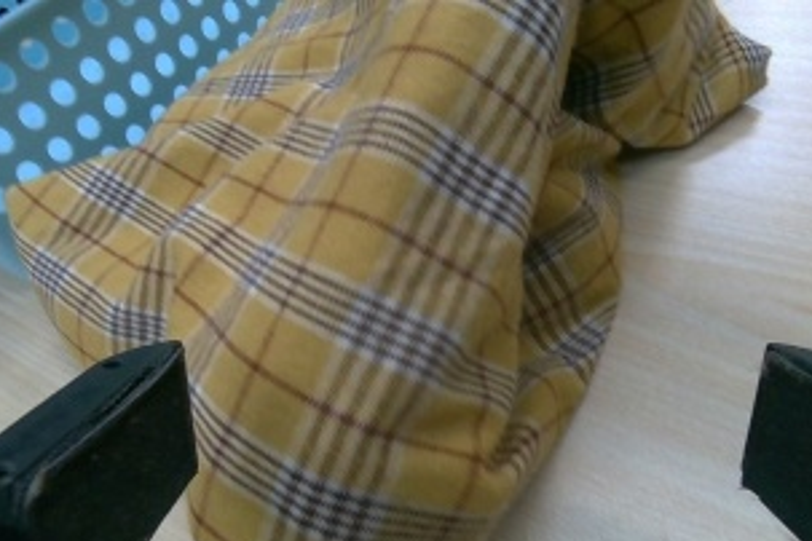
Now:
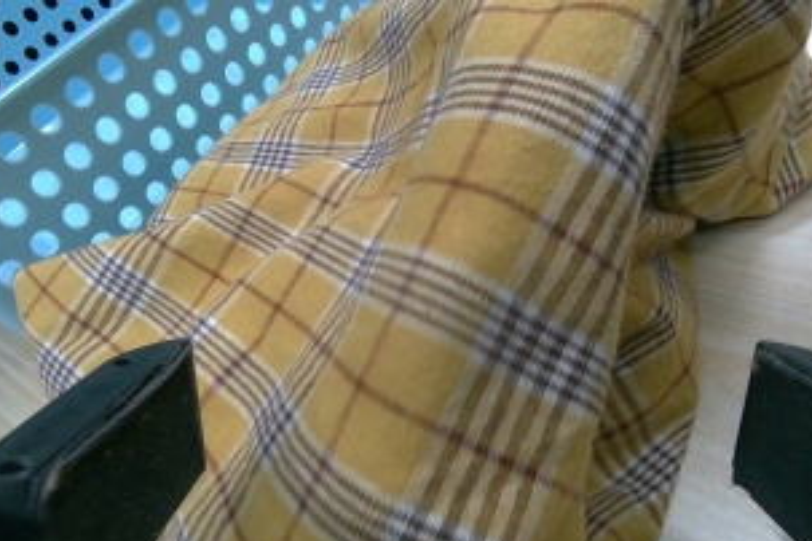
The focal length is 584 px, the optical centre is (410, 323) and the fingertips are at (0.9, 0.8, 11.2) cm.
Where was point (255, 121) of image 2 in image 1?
[232, 62]
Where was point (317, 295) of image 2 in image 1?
[294, 174]
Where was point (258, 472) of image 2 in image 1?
[244, 300]
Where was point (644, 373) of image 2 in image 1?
[573, 258]
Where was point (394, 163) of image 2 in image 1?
[359, 72]
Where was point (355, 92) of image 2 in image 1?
[326, 27]
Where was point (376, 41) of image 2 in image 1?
out of view
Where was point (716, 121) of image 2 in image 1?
[630, 43]
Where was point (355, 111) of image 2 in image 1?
[325, 42]
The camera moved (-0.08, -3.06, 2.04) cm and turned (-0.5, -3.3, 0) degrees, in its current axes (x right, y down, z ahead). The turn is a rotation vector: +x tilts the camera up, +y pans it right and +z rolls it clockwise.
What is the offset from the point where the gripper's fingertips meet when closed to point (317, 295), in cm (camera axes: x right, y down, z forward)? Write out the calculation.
In image 1: (294, 174)
Lens distortion: small
Corrected for the turn = (294, 174) rotated by (0.5, 3.3, 0) degrees = (328, 170)
Disparity in y = 170 - 295 = -125 px
Pixels from centre = 170 - 323 = -153 px
Depth = (focal length · move down - pixels from centre · move ahead) / disparity = (584 · (-3.06) - (-153) · 2.04) / (-125) = (-1787.04 - (-312.12)) / (-125) = -1474.92 / (-125) = 11.8 cm
Right of the camera = (x - centre x) · depth / focal length = (317 - 410) · 11.8 / 584 = -1.9 cm
Down from the camera = (y - centre y) · depth / focal length = (295 - 323) · 11.8 / 584 = -0.6 cm
Offset = (right, down, depth) - fingertips = (-1.9, -0.6, 11.8) - (0.9, 0.8, 11.2) = (-2.8, -1.4, 0.6) cm
Between the fingers? maybe
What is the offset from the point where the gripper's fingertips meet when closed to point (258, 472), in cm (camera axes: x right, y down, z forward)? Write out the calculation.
In image 1: (244, 300)
Lens distortion: small
Corrected for the turn = (244, 300) rotated by (0.5, 3.3, 0) degrees = (280, 295)
Disparity in y = 295 - 472 = -177 px
Pixels from centre = 295 - 323 = -28 px
Depth = (focal length · move down - pixels from centre · move ahead) / disparity = (584 · (-3.06) - (-28) · 2.04) / (-177) = (-1787.04 - (-57.12)) / (-177) = -1729.92 / (-177) = 9.8 cm
Right of the camera = (x - centre x) · depth / focal length = (258 - 410) · 9.8 / 584 = -2.6 cm
Down from the camera = (y - centre y) · depth / focal length = (472 - 323) · 9.8 / 584 = 2.5 cm
Offset = (right, down, depth) - fingertips = (-2.6, 2.5, 9.8) - (0.9, 0.8, 11.2) = (-3.5, 1.7, -1.4) cm
Between the fingers? maybe
